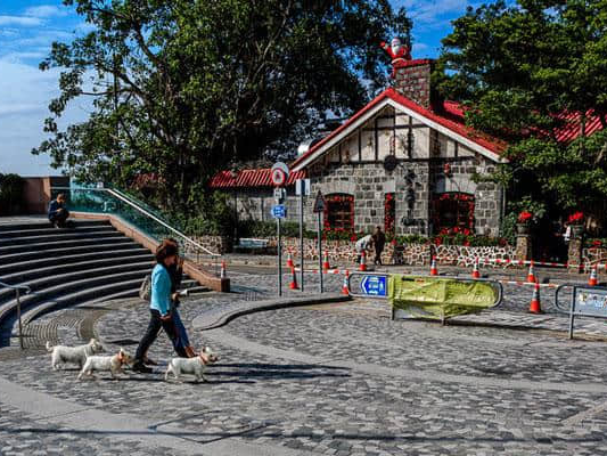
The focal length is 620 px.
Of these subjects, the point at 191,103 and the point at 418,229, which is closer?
the point at 418,229

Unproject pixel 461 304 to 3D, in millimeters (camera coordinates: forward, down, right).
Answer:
(13064, 1613, 3318)

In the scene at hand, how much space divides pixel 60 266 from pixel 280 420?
11.3m

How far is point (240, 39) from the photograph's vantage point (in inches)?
1219

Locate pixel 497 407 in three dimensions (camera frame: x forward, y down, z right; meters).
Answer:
(7.51, 2.16, 2.33)

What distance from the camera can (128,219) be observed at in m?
20.5

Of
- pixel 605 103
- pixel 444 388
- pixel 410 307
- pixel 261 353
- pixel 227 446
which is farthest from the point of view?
pixel 605 103

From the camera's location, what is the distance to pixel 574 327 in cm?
1306

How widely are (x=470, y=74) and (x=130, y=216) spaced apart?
14259mm

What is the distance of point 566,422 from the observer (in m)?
6.96

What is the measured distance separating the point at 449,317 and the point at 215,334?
5.04 metres

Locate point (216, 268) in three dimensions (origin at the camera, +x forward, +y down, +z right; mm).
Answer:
(23867, 1564, -3349)

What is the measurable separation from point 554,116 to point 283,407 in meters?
19.1

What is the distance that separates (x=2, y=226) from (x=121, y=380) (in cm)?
1099

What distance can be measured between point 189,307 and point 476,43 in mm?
14912

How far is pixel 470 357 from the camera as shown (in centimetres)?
1028

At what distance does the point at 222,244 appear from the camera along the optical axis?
31429mm

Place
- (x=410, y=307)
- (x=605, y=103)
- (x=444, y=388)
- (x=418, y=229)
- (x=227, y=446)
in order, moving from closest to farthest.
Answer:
(x=227, y=446)
(x=444, y=388)
(x=410, y=307)
(x=605, y=103)
(x=418, y=229)

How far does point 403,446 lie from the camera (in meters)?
6.17

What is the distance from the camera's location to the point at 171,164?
109 feet

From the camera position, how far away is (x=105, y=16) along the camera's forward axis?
31.9 metres

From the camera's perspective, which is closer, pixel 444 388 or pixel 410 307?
pixel 444 388
